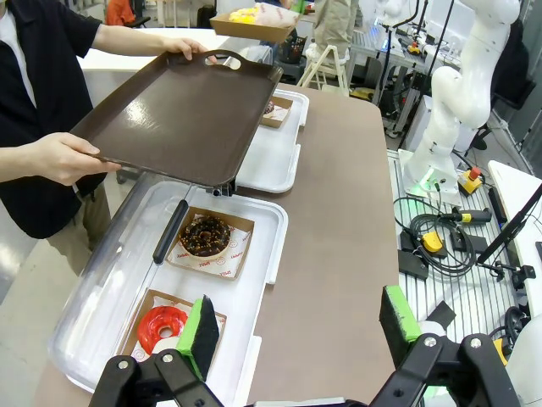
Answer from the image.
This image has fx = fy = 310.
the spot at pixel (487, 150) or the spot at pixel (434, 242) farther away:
spot at pixel (487, 150)
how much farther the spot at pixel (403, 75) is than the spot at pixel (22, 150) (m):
2.041
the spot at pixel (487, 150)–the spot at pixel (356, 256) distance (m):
2.777
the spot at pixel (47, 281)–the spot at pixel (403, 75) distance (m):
3.078
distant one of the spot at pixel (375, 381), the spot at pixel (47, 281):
spot at pixel (47, 281)
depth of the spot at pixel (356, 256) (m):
0.603
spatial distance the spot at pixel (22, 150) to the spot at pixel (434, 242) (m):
0.959
